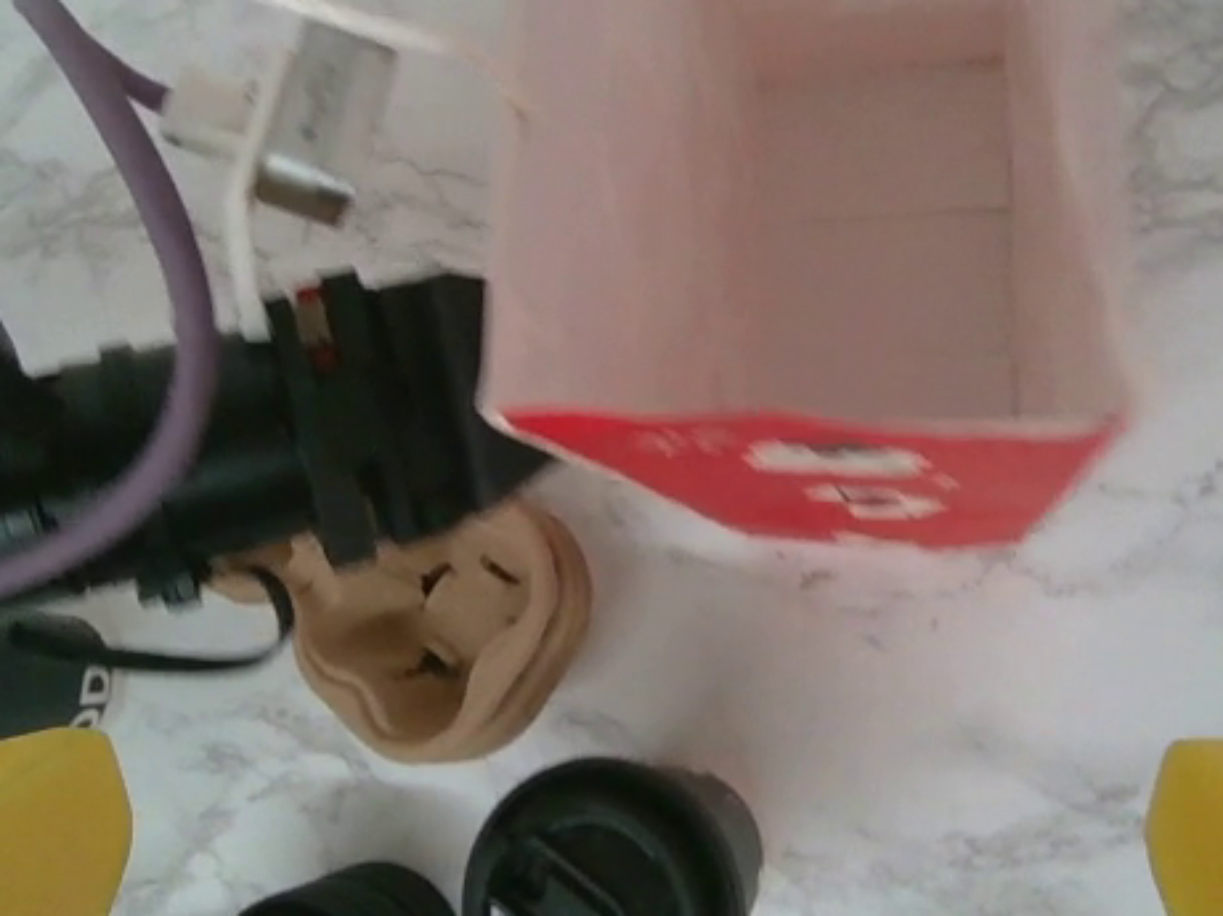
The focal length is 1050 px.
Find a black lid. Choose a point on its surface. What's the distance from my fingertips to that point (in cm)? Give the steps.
Where the fingertips would meet: at (637, 786), depth ~ 9.3 cm
Black lid: at (606, 893), depth ~ 29.9 cm
Ahead = object depth - fingertip depth = 29.9 - 9.3 = 20.6 cm
Right of the fingertips ~ -0.8 cm
Down from the fingertips ~ 11.1 cm
Distance = sqrt(ahead**2 + right**2 + down**2) = sqrt(20.6**2 + (-0.8)**2 + 11.1**2) = 23.4 cm
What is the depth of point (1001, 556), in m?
0.403
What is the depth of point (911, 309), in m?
0.432
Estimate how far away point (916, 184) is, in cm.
44.6
